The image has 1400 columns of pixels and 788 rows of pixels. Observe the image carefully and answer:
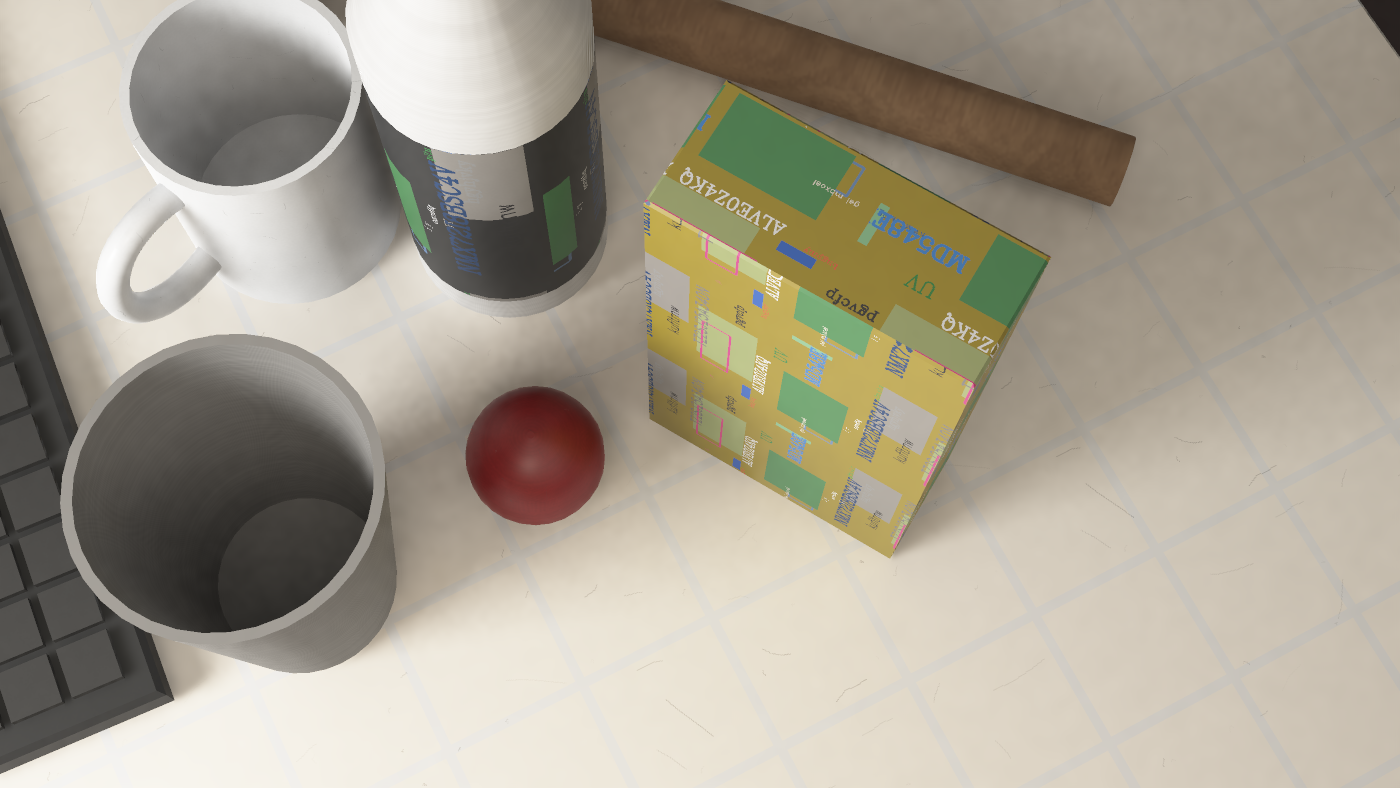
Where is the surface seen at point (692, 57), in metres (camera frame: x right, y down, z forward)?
(-0.003, -0.116, 0.633)

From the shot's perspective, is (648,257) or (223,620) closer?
(648,257)

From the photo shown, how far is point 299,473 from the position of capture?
1.884ft

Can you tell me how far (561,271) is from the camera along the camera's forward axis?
0.596 meters

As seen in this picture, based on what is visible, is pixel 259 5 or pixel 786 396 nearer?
pixel 786 396

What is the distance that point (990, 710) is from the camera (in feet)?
1.900

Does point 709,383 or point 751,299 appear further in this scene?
point 709,383

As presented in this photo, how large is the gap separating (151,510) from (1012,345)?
28.2cm

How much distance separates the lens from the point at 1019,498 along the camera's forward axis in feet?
1.973

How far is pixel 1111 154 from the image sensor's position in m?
0.614

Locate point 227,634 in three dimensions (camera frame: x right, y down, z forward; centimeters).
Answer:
(-12.0, 6.1, 46.8)

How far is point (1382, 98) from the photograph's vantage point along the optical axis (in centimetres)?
65.1

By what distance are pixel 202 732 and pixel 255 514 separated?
70 mm

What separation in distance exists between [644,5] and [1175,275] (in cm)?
20.3

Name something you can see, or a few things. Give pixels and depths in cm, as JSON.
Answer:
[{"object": "ball", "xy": [535, 455], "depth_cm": 55.8}, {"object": "mug", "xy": [243, 129], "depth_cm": 63.4}]

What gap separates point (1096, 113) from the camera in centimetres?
64.7

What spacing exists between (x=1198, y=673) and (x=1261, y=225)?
15.9 centimetres

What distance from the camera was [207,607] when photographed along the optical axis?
1.856 ft
